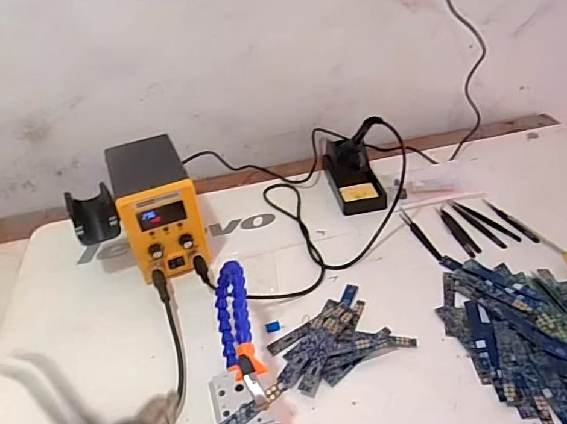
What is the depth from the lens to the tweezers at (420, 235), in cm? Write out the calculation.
Opposite edges: (399, 210), (440, 260)
Actual size parallel to the image plane ≈ 9.1 cm
Apparent size = √((440 - 399)² + (260 - 210)²) = 65 px
Focal length ≈ 470 px
Distance = focal length · actual size / apparent size = 470 · 9.1 / 65 = 65.8 cm
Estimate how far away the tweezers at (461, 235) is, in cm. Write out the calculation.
Opposite edges: (437, 208), (476, 254)
Actual size parallel to the image plane ≈ 8.6 cm
Apparent size = √((476 - 437)² + (254 - 208)²) = 60 px
Distance = focal length · actual size / apparent size = 470 · 8.6 / 60 = 67.4 cm
